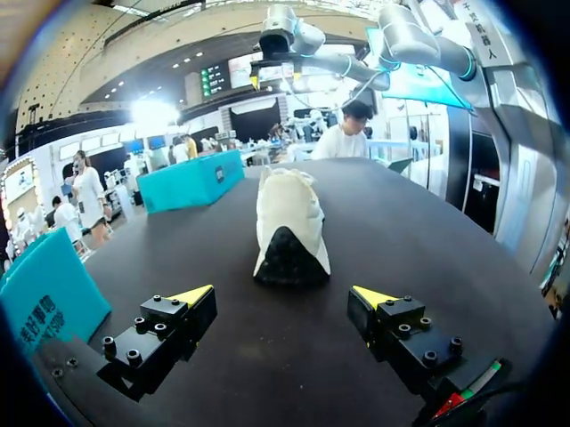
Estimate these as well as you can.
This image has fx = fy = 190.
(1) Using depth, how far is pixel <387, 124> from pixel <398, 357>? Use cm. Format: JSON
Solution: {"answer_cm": 540.3}
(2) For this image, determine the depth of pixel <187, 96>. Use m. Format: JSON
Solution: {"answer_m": 4.942}
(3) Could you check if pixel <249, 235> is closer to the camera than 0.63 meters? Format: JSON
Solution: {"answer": true}
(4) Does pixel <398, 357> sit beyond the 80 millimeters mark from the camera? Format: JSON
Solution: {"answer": false}
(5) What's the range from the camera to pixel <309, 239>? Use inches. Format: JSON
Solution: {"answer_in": 7.1}
